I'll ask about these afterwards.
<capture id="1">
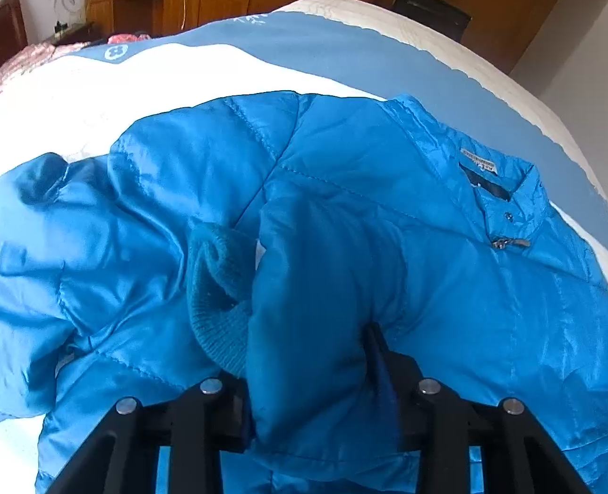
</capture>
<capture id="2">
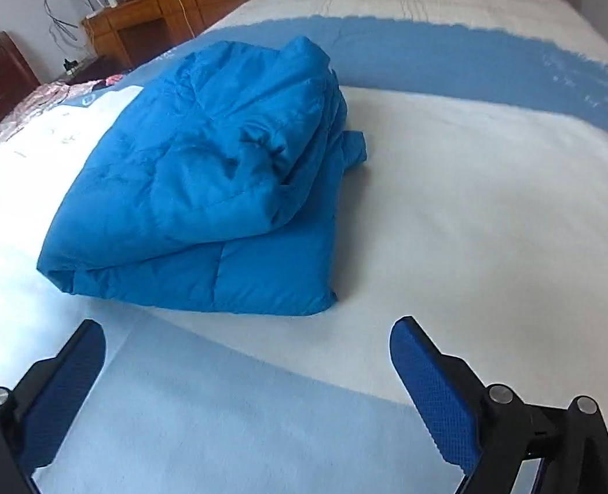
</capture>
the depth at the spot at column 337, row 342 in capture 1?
3.9 inches
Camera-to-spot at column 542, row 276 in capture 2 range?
9.1 inches
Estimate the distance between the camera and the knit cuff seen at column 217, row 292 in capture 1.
4.0 inches
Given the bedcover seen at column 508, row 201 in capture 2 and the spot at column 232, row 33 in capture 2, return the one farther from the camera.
the spot at column 232, row 33 in capture 2
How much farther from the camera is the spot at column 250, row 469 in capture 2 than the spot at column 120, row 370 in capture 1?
3.4 inches
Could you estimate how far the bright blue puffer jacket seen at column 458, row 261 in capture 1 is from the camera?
5.9 inches
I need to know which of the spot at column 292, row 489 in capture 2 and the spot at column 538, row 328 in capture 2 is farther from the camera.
the spot at column 538, row 328 in capture 2
